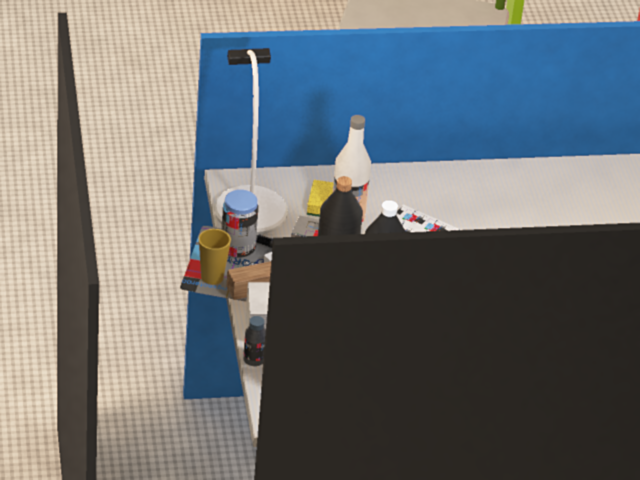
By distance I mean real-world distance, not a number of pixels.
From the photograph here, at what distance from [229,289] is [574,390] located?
0.817m

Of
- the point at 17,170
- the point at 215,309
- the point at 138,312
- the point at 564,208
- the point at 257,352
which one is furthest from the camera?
the point at 17,170

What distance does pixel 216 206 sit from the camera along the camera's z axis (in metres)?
5.041

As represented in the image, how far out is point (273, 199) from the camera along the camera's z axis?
5.074 metres

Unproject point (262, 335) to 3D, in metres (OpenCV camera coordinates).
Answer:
(-0.115, 0.192, 4.643)

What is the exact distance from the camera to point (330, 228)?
4.702 metres

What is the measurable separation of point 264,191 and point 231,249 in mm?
222

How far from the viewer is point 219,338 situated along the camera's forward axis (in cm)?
562.8

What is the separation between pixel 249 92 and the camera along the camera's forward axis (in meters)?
5.157

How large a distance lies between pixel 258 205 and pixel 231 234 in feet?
0.580

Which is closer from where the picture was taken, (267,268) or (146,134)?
(267,268)

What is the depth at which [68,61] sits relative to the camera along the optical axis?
4.718m

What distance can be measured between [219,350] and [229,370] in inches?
2.94

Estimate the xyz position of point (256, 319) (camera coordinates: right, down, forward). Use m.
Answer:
(-0.127, 0.160, 4.641)

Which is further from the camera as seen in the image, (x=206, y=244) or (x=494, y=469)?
(x=206, y=244)

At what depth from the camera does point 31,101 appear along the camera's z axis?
663.3 centimetres

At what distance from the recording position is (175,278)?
6.090m
